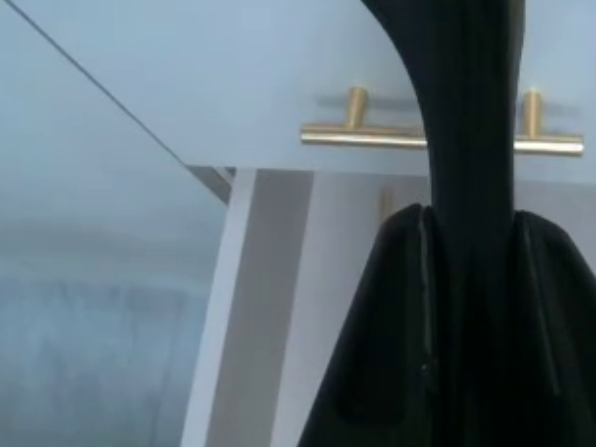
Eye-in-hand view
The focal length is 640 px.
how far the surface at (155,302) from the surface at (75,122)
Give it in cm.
~64.7 cm
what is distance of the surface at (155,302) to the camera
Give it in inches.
~41.2 in
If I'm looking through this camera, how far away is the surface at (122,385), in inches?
~40.6 in
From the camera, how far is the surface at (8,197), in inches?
~23.8 in
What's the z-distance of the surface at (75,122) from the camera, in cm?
~43.1 cm
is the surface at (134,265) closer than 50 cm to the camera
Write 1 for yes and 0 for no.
0
